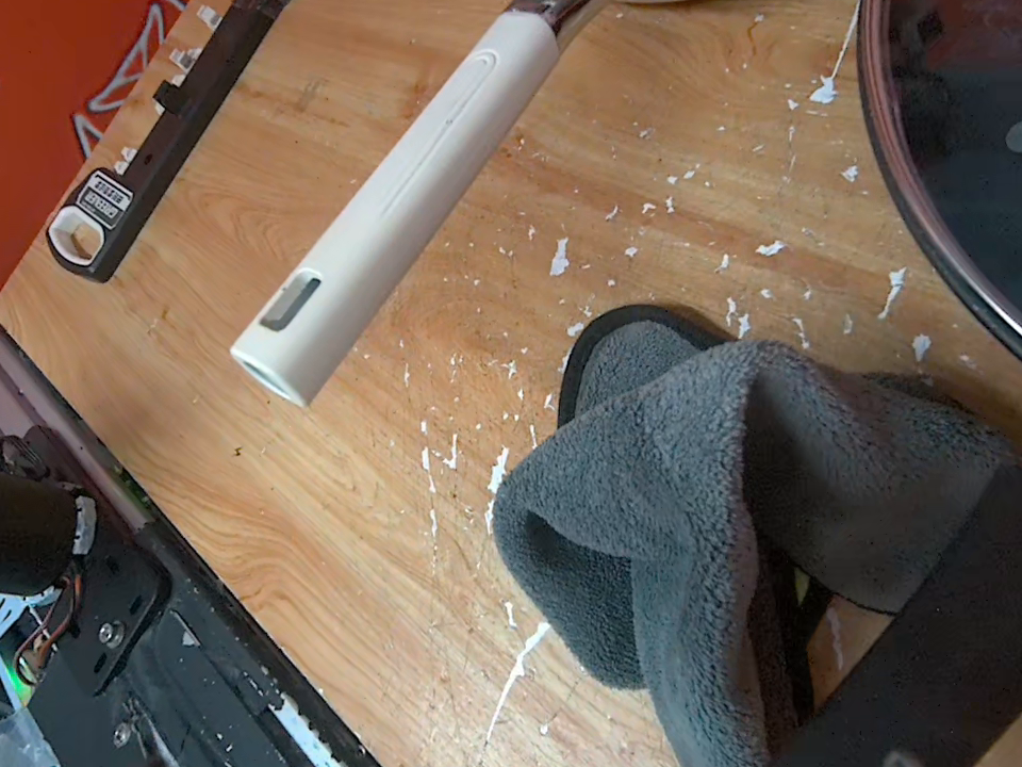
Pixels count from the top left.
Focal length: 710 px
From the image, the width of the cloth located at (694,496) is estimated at 13.9 centimeters.
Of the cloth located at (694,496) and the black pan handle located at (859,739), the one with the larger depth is the cloth.
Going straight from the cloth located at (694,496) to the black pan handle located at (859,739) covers 6.1 centimeters.
